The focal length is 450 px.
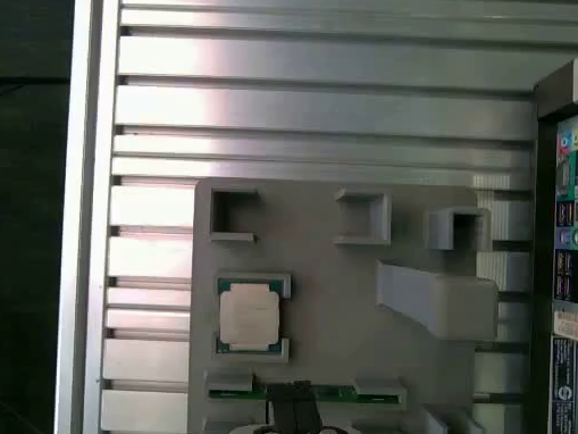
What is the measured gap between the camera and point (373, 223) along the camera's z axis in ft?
1.12

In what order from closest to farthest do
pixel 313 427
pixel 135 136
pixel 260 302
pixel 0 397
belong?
1. pixel 313 427
2. pixel 260 302
3. pixel 135 136
4. pixel 0 397

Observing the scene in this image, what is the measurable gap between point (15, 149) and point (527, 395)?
50.79 inches

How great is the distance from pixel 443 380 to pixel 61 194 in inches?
44.29

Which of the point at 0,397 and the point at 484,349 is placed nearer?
the point at 484,349

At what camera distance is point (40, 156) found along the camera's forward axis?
3.895 feet

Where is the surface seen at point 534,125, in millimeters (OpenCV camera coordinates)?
(190, -71, 360)

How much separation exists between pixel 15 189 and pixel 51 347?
437 millimetres

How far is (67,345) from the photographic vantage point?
0.34 metres

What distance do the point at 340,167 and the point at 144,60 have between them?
17.6 cm

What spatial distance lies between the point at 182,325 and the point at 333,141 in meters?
0.19

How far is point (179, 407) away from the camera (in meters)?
0.34

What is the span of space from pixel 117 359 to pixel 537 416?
0.32m

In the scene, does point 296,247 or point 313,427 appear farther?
point 296,247

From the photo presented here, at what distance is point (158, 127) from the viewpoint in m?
0.35

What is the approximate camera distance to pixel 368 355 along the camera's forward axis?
1.129 feet

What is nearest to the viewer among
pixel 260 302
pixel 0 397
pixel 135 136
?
pixel 260 302

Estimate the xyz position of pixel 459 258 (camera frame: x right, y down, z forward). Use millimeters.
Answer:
(130, 32, 352)

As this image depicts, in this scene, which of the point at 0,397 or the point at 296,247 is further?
the point at 0,397

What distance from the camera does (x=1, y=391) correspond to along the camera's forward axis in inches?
44.63

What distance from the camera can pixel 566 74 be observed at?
1.057ft

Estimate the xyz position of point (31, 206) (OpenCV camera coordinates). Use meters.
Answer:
(-0.698, -0.029, 1.177)

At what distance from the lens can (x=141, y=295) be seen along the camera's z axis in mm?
344
